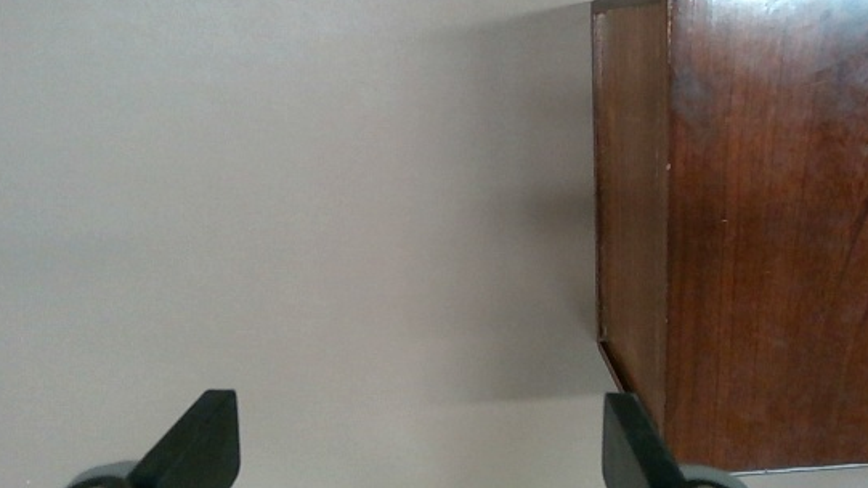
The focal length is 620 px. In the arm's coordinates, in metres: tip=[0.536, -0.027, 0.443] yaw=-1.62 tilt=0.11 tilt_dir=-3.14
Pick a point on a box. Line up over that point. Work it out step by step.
Box: pixel (807, 215)
Spot straight below the gripper: (445, 164)
Offset right in the image ≈ 0.238 m
Offset up in the image ≈ -0.005 m
Image right, in the arm's axes = (cos(yaw), sin(yaw)) = (cos(-1.62), sin(-1.62)) = (-0.049, -0.999)
Image up, in the arm's axes = (-sin(yaw), cos(yaw)) = (0.999, -0.049)
Move = offset right * image right + offset up * image up = 0.238 * (-0.049, -0.999) + (-0.005) * (0.999, -0.049) = (-0.017, -0.238) m
Goal = tip + move = (0.536, -0.027) + (-0.017, -0.238) = (0.519, -0.265) m
Length of the move = sqrt((-0.017)^2 + (-0.238)^2) = 0.239 m
Lined up to begin with (within 0.02 m)? 0.239 >= 0.02, so no
